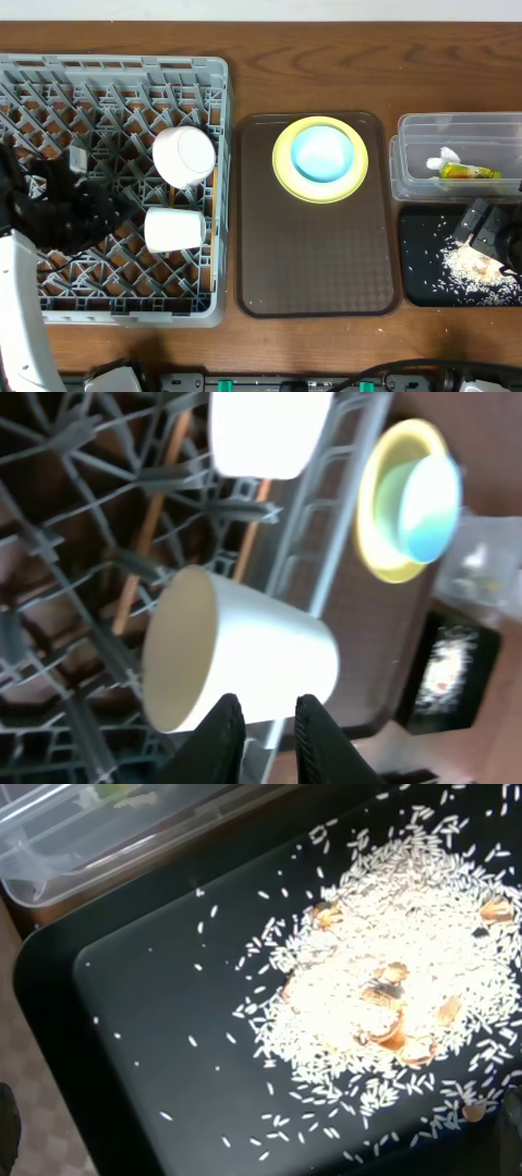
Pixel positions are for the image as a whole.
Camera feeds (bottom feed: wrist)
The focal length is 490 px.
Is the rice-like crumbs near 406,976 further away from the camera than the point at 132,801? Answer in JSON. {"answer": true}
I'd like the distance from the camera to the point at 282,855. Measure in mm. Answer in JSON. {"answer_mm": 248}
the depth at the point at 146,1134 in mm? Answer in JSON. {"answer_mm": 265}
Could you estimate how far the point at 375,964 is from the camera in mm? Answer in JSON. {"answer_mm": 245}
